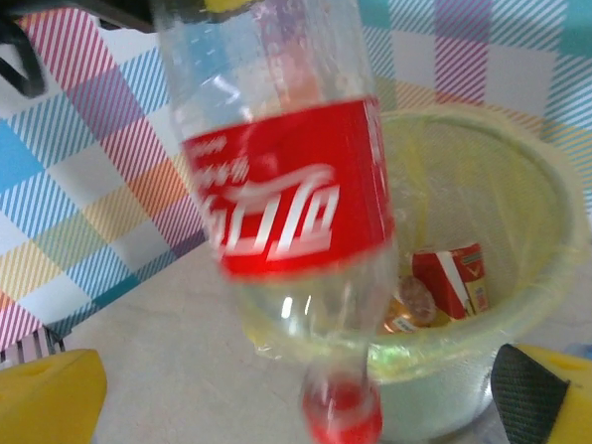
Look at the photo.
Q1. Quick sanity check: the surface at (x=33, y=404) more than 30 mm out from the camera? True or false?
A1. True.

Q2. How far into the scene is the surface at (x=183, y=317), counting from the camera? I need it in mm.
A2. 643 mm, roughly.

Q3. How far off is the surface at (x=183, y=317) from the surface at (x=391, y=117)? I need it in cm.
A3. I get 45.8 cm.

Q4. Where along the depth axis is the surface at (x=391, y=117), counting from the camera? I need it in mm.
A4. Close to 401 mm.

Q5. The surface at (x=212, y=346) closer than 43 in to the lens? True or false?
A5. True.

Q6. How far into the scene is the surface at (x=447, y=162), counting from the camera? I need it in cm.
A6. It's 40.1 cm away.

